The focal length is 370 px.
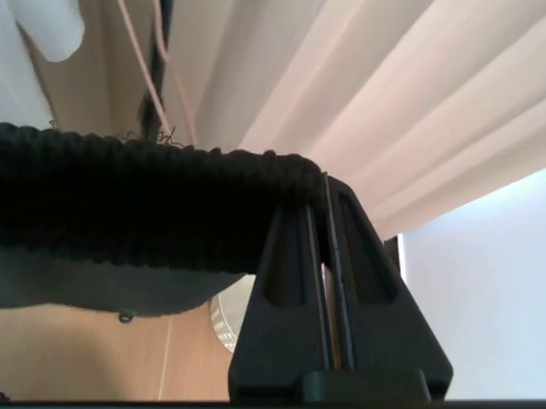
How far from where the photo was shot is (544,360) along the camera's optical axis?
2.778 ft

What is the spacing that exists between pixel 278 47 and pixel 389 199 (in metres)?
0.731

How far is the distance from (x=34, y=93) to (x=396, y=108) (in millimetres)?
712

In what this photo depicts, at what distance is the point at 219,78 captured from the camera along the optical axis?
0.759 metres

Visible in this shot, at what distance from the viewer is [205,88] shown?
2.596ft

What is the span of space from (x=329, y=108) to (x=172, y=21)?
340 mm

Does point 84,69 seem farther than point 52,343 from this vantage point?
No

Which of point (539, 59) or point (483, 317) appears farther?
point (483, 317)

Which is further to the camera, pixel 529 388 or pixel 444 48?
pixel 529 388

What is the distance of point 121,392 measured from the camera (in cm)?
105.2

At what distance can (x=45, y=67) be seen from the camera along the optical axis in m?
0.720

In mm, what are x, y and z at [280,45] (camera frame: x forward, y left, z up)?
(643, -14, 273)

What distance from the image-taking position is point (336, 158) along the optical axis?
0.984 metres

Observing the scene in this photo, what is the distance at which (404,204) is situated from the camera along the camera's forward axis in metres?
1.253

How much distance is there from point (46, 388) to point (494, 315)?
120.8 centimetres

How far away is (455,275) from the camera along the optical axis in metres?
1.133

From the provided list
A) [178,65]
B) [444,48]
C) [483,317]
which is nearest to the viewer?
[444,48]

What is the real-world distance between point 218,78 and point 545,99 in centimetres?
67.4

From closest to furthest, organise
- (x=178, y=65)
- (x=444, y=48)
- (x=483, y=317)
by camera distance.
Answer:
(x=444, y=48) → (x=178, y=65) → (x=483, y=317)

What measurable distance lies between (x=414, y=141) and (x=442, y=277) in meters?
0.516

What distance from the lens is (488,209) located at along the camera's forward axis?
1075mm

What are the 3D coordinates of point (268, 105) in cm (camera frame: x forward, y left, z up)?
(79.4, 0.6, 20.8)

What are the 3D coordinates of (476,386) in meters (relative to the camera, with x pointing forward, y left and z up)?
(0.991, -0.556, -0.497)
